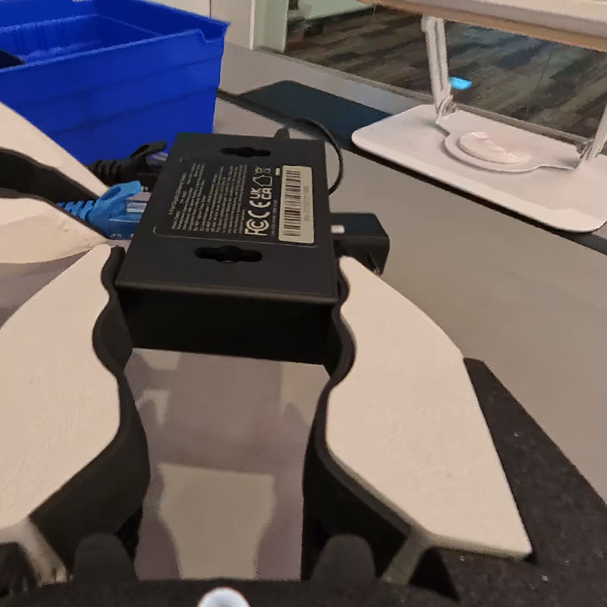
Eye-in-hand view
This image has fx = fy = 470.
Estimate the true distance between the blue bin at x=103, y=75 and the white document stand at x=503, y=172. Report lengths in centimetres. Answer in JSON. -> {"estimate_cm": 35}
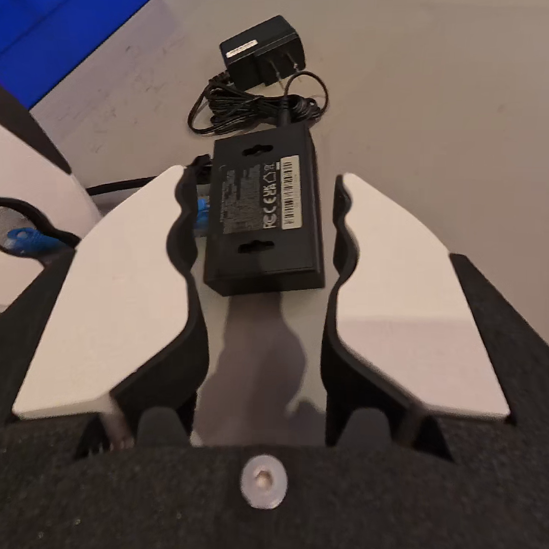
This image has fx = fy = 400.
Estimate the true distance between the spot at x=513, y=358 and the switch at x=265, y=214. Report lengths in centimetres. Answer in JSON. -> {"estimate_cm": 13}
